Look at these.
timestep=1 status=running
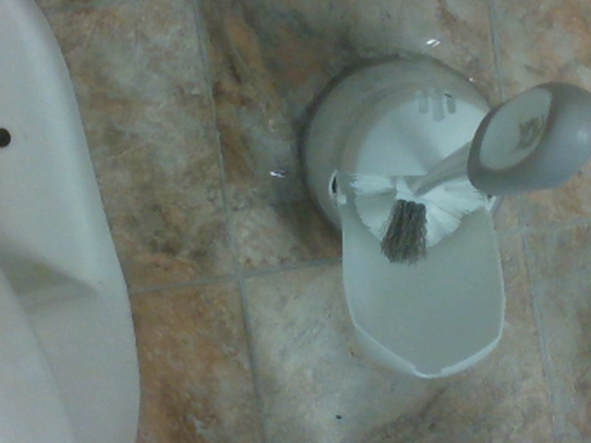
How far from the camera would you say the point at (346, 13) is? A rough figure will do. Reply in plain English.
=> Close to 0.72 meters.
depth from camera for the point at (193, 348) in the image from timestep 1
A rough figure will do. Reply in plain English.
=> Looks like 0.76 meters.
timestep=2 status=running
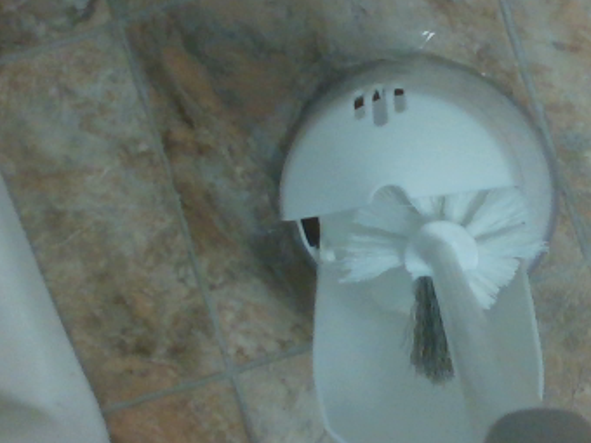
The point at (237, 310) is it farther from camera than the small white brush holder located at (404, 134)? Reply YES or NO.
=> YES
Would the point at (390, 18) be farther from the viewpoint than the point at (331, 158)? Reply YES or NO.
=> YES
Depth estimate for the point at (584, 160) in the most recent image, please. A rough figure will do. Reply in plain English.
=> Depth: 0.53 meters.
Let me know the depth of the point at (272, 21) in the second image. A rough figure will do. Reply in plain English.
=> About 0.55 meters.
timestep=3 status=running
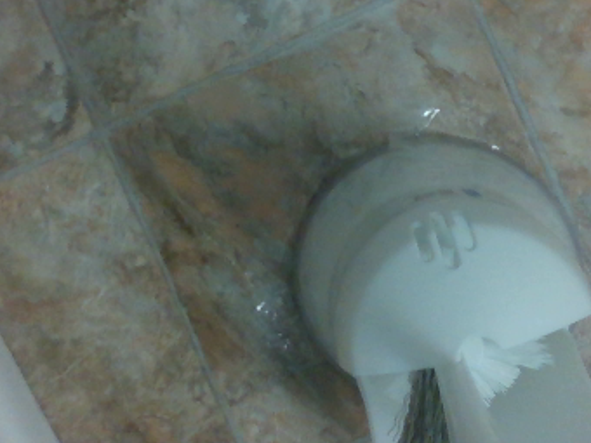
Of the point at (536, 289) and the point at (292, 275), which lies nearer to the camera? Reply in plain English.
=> It looks like the point at (536, 289) is nearer.
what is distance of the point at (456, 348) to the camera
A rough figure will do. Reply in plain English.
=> About 0.35 meters from the camera.
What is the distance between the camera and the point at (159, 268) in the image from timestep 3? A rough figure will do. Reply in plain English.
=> Estimated at 0.54 meters.
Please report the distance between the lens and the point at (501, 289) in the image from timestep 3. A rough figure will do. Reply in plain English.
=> Looks like 0.35 meters.
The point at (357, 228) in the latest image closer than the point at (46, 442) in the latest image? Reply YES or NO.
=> YES
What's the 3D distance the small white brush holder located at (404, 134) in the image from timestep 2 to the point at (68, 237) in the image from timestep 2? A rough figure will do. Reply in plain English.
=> 0.27 meters
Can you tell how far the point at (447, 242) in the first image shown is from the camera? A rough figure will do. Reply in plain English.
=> I'd estimate 0.60 meters.
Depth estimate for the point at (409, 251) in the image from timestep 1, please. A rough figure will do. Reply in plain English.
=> 0.60 meters from the camera.
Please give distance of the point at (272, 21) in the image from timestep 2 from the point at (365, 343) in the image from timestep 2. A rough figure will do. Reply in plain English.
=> That's roughly 0.20 meters.
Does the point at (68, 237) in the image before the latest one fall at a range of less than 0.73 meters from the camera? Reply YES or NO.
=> YES
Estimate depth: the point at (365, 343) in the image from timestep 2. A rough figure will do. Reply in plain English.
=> Looks like 0.44 meters.
